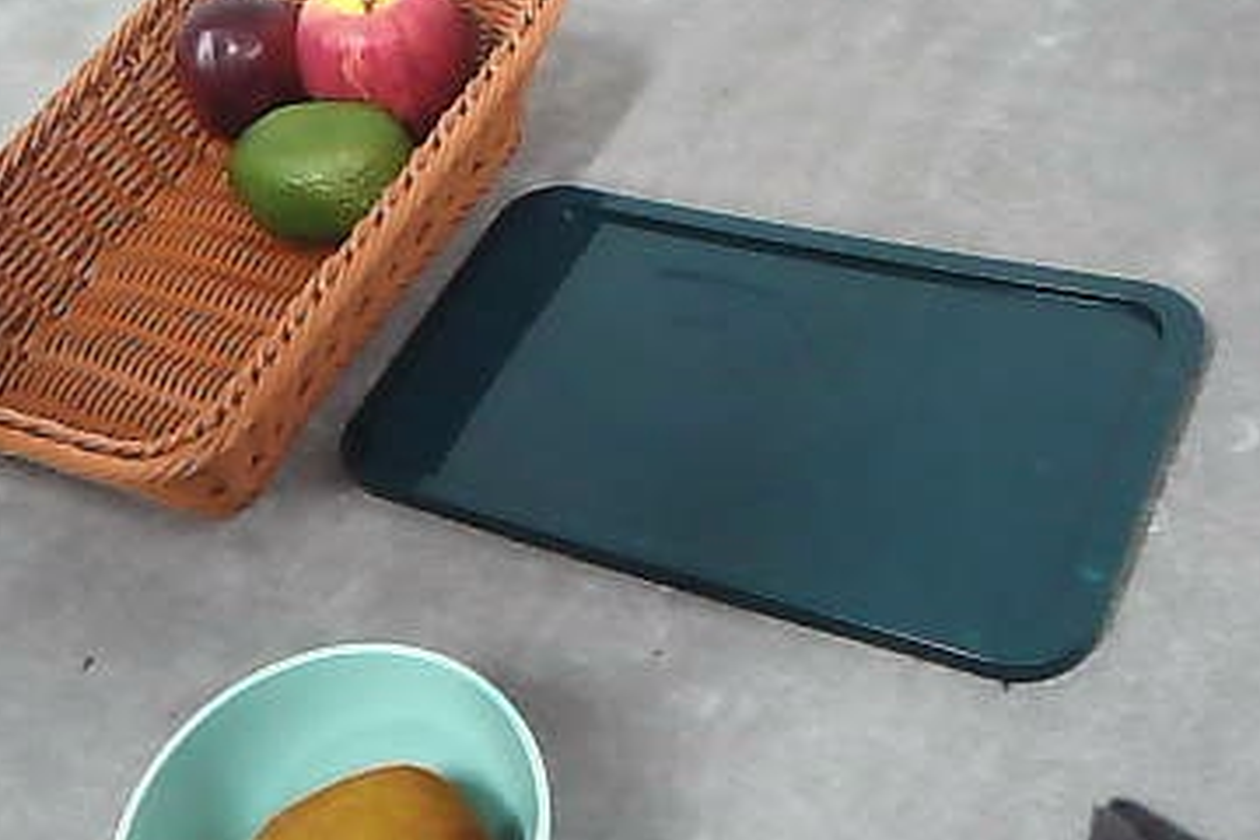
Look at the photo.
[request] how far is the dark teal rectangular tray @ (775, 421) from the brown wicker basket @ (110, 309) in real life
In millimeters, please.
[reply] About 280 millimeters.
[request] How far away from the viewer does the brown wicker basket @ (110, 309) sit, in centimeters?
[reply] About 64.6 centimeters.
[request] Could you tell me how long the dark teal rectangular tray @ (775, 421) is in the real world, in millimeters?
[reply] About 269 millimeters.
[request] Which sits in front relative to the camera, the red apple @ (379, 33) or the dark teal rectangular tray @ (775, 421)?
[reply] The dark teal rectangular tray.
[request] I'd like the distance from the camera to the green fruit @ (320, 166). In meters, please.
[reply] About 0.600 meters.
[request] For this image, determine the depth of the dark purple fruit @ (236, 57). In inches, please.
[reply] About 25.4 inches.
